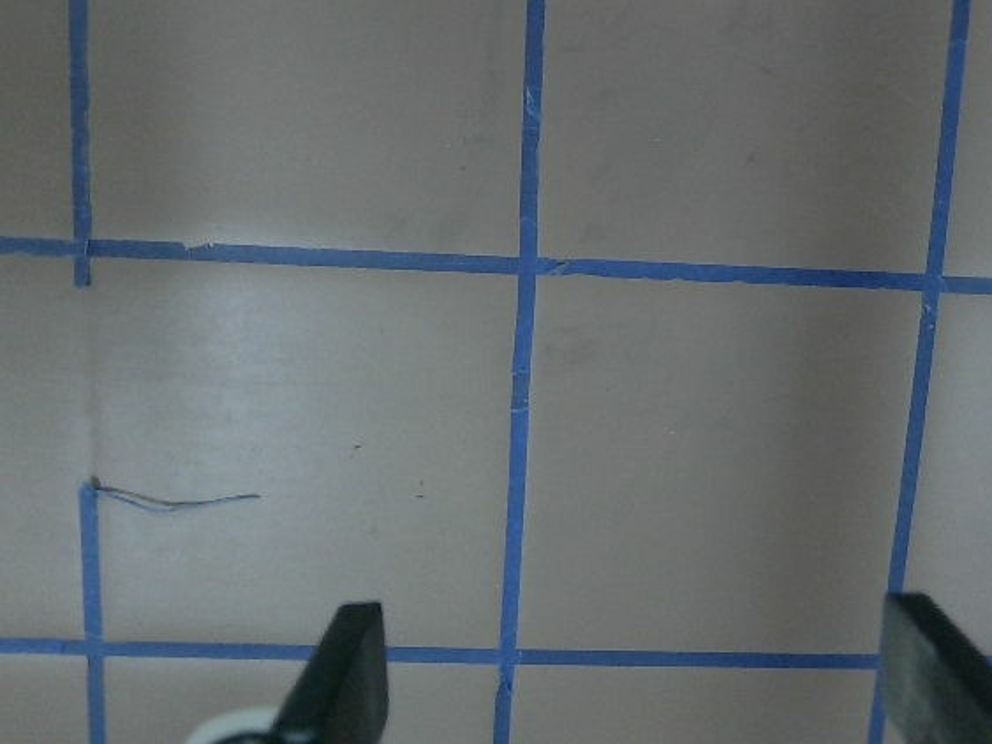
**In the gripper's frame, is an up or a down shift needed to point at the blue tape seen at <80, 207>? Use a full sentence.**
In the gripper frame, pointing straight at the blue tape seen at <80, 207> requires the gripper to move up.

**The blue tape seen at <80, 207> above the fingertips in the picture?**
Yes.

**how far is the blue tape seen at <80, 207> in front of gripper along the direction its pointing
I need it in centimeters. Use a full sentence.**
Depth-wise, along the approach, the blue tape seen at <80, 207> lies in front of the fingers by 29.8 cm.

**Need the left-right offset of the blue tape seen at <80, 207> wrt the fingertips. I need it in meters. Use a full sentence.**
Relative to the jaws, the side-to-side position of the blue tape seen at <80, 207> is 0.284 m left.

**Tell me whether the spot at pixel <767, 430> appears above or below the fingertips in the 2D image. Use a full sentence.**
The spot at pixel <767, 430> appears above the fingertips in the 2D image.

